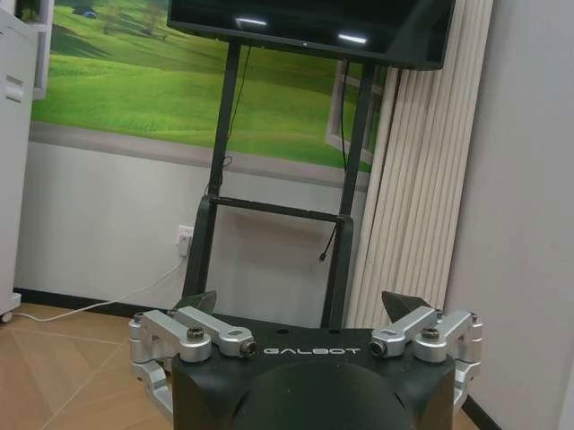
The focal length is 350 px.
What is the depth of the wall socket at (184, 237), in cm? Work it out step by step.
Real size ≈ 12.8 cm
Opposite edges: (181, 256), (186, 226)
Apparent size = √((186 - 181)² + (256 - 226)²) = 30 px
Distance = focal length × real size / apparent size = 350 × 12.8 / 30 = 149.3 cm
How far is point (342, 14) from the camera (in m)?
1.177
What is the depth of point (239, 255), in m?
1.508
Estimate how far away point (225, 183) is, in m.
1.471
